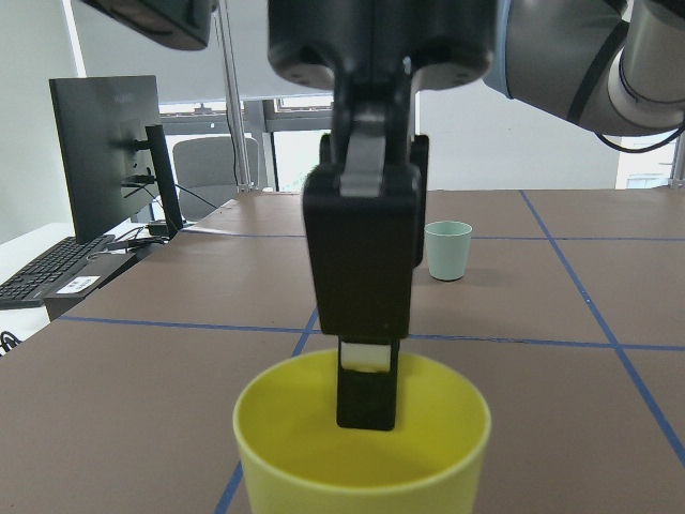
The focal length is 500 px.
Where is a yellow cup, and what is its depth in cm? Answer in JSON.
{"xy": [307, 465], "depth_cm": 16.8}
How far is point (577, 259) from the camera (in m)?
0.88
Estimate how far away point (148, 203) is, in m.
1.23
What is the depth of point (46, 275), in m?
1.12
